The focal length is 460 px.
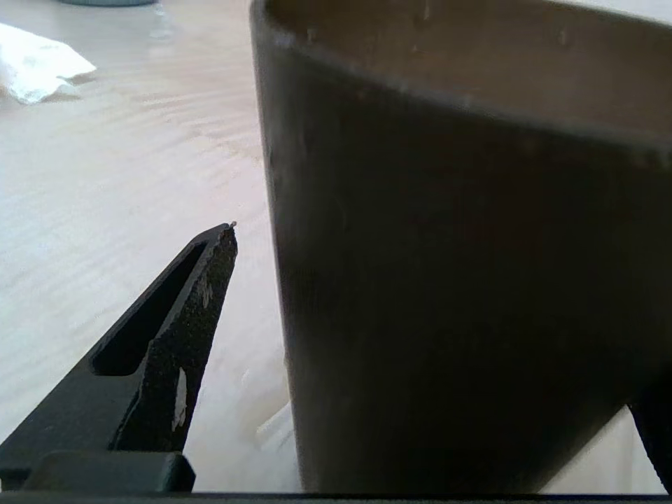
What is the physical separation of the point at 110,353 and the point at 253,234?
0.497 feet

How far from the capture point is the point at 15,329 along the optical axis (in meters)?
0.173

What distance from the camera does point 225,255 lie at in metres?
0.117

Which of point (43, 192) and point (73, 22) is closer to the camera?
point (43, 192)

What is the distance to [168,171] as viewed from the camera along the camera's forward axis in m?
0.279

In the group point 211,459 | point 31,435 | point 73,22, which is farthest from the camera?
point 73,22

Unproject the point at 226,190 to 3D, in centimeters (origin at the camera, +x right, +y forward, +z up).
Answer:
(-6.2, 26.6, 3.5)

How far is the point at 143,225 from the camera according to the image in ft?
0.763

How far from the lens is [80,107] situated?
346 millimetres

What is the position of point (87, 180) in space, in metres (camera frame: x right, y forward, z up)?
(-0.139, 0.264, 0.040)

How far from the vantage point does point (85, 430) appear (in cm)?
6.5

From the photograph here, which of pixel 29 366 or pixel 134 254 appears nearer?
pixel 29 366

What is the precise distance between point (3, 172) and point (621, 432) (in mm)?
324

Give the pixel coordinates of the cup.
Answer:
(475, 294)

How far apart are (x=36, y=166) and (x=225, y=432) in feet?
0.713

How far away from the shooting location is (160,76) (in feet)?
1.368

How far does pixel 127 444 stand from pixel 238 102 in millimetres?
352

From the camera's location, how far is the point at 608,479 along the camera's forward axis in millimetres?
134
